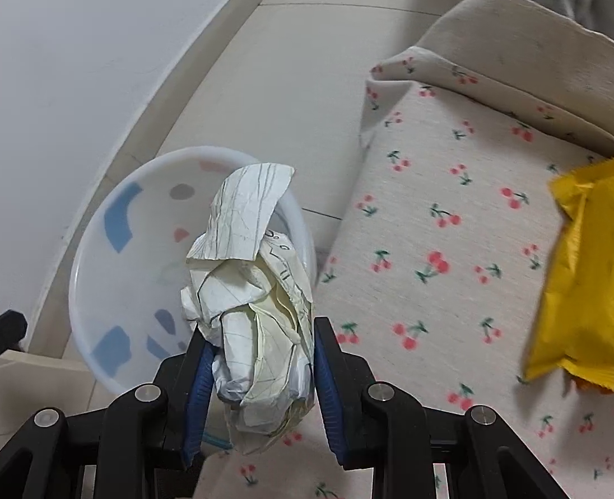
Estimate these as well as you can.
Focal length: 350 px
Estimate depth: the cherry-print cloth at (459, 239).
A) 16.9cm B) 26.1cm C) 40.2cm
A
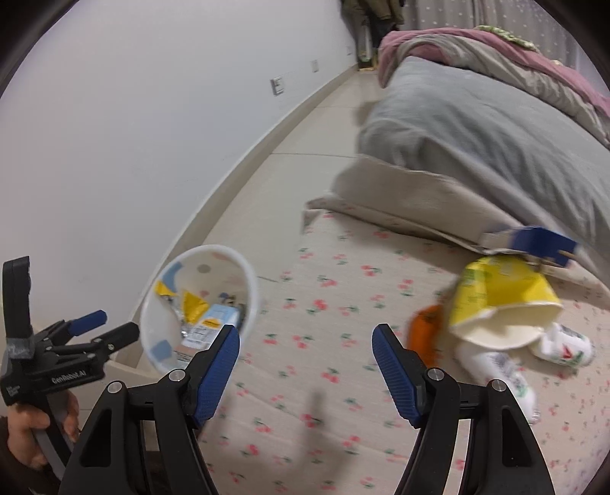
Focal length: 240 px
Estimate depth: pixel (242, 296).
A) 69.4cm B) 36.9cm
B
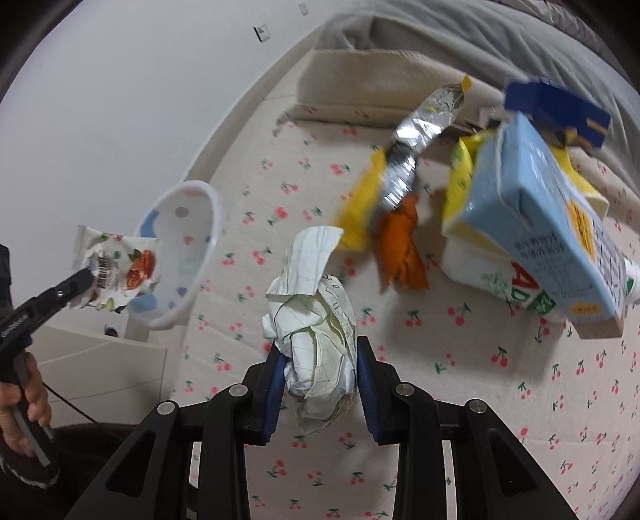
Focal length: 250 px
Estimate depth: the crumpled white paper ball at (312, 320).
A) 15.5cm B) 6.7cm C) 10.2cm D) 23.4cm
C
